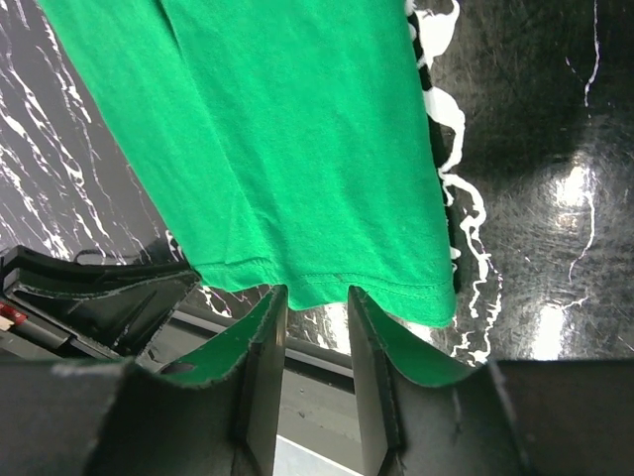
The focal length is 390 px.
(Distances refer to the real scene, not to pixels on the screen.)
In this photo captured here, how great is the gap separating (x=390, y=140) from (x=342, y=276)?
9.1cm

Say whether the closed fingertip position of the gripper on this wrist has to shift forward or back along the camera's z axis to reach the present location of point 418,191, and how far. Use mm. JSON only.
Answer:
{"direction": "forward", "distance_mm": 25}

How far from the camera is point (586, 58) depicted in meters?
0.125

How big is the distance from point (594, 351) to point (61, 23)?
34.8 cm

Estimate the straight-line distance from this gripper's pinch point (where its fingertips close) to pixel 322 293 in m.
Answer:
0.097

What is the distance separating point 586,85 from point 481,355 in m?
0.145

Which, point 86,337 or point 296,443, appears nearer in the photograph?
point 86,337

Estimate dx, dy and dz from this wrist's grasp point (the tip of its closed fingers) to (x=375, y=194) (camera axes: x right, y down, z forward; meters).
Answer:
(0.028, -0.042, 0.038)

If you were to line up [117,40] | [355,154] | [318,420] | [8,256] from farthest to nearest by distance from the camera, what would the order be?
1. [318,420]
2. [8,256]
3. [117,40]
4. [355,154]

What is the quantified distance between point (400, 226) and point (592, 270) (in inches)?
3.23

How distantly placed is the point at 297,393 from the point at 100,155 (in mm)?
260

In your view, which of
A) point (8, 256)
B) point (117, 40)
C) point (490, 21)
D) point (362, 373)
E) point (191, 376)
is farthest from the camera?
point (8, 256)

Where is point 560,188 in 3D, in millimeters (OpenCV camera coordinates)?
(93, -21, 150)

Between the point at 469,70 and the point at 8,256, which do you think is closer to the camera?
the point at 469,70

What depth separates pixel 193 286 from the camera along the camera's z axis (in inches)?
12.21

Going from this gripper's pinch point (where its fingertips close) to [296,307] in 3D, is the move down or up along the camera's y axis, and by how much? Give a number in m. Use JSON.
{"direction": "down", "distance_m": 0.025}

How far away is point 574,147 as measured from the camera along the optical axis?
0.140 metres

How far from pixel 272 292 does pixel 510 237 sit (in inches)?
4.26

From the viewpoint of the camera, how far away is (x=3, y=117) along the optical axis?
1.181 feet

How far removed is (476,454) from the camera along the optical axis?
3.8 cm

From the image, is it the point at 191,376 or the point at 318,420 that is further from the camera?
the point at 318,420

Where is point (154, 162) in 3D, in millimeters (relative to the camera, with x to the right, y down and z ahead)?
(-114, -55, 264)

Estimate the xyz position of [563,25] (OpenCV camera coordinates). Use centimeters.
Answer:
(7.8, -7.0, 12.4)

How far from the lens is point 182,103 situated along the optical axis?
8.72 inches

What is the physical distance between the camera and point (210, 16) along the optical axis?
18.2cm

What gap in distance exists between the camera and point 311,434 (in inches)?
14.70

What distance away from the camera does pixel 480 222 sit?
6.86 inches
